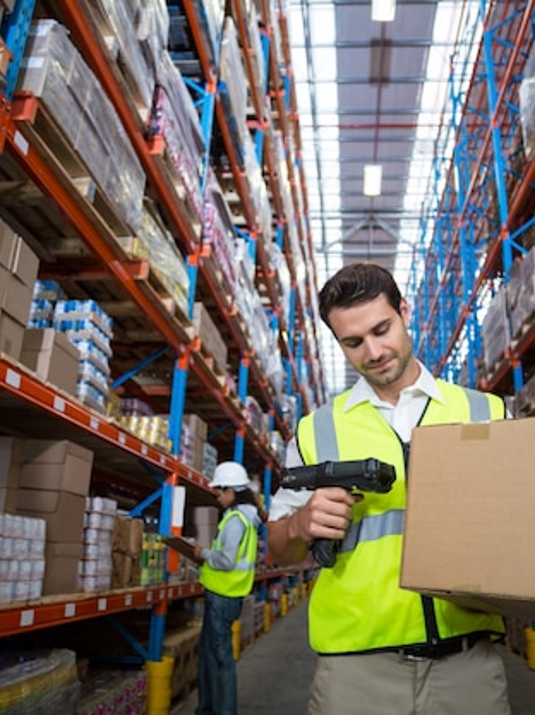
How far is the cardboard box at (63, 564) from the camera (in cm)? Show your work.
Opposite edges: (62, 542), (62, 594)
Real size ≈ 27.2 cm
Size in pixels = 594 - 542 = 52 px
Focal length ≈ 580 px
Depth = focal length · real size / size in pixels = 580 · 27.2 / 52 = 303.4 cm
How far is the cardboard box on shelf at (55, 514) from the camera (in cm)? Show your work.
Opposite edges: (15, 509), (86, 509)
Real size ≈ 36.6 cm
Size in pixels = 86 - 15 = 71 px
Depth = focal length · real size / size in pixels = 580 · 36.6 / 71 = 299.0 cm
